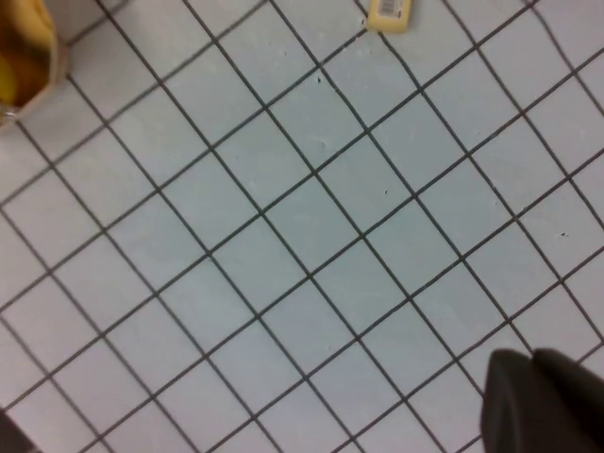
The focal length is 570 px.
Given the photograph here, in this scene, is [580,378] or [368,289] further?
[368,289]

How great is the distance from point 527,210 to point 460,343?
98mm

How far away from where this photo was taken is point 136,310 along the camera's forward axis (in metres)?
0.38

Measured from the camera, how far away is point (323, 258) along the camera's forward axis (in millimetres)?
372

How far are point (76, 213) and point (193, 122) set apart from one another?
3.74 inches

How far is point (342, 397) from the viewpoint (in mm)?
383

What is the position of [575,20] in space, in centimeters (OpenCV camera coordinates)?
(18.0, -13.6, 36.6)

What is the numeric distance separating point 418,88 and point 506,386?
29.2 cm

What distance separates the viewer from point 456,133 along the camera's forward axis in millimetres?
366

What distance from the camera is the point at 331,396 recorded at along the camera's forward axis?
1.265 ft

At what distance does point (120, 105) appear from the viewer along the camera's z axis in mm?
357

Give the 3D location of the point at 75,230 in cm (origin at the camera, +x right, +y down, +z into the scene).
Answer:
(-14.0, -0.1, 36.6)

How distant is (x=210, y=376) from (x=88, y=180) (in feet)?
0.50

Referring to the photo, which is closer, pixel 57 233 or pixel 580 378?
pixel 580 378

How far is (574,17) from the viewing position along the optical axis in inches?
14.42

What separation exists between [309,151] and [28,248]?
0.623ft

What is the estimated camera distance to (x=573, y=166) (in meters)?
0.38

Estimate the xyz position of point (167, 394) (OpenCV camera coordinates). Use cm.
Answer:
(-8.5, 10.8, 38.3)

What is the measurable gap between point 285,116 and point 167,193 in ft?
0.30

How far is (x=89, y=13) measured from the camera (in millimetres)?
350
